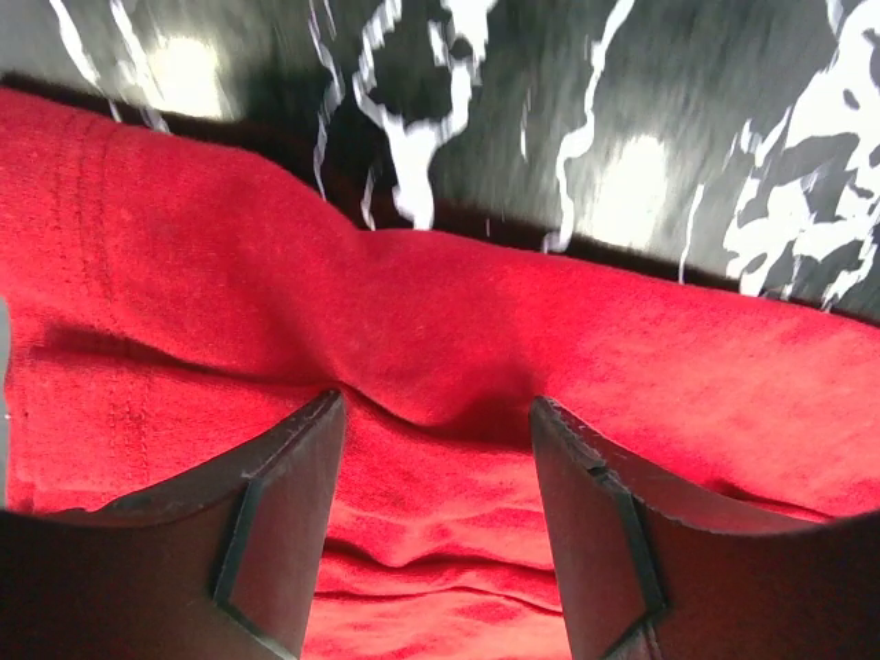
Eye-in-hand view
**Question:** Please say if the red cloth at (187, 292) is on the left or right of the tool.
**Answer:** left

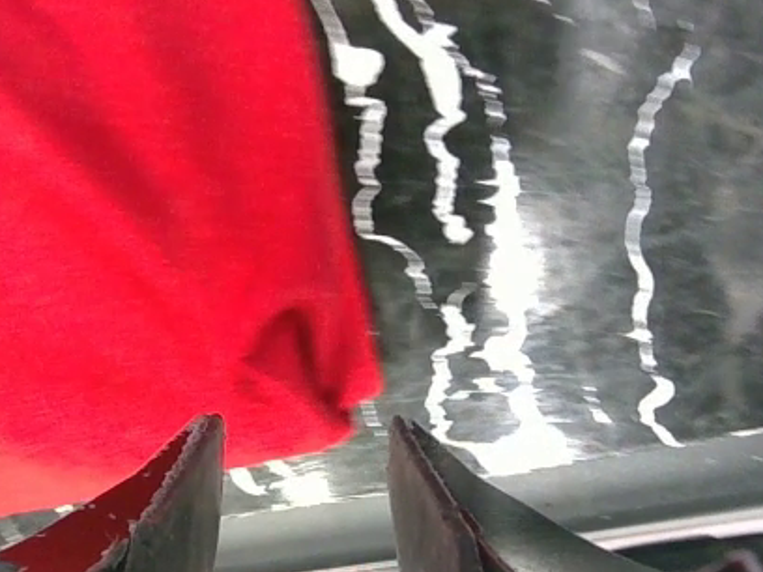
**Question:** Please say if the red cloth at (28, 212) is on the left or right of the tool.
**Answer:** left

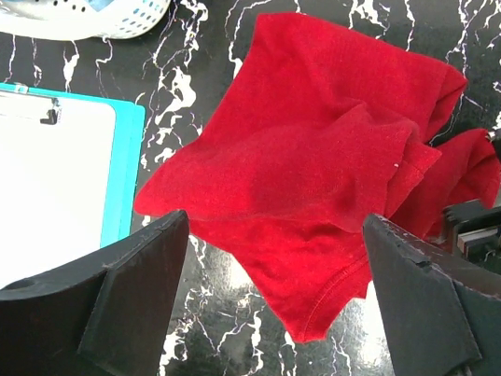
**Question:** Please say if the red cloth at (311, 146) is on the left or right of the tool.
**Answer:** right

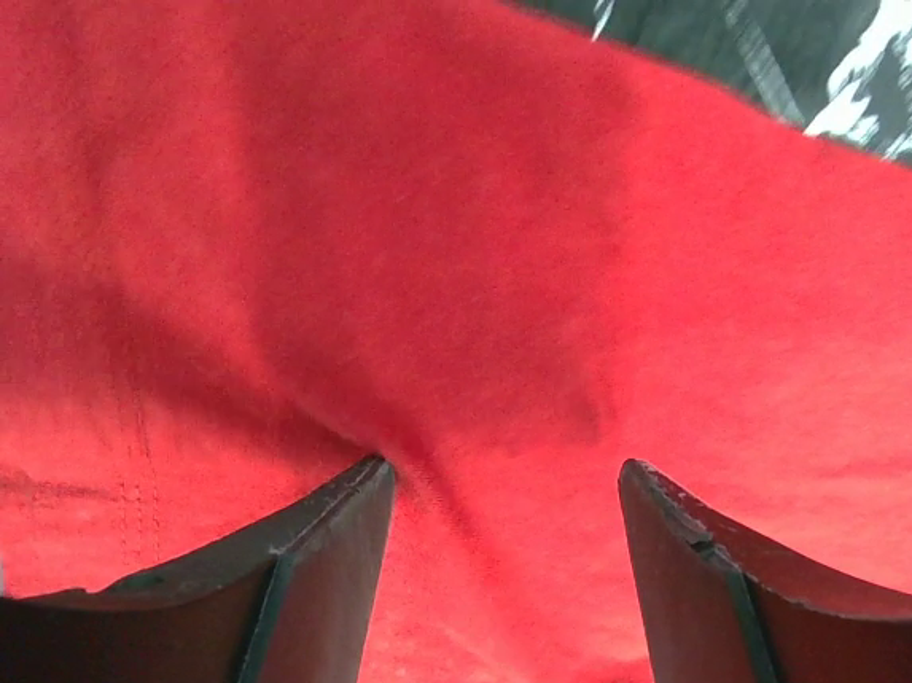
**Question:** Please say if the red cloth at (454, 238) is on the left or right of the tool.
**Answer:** left

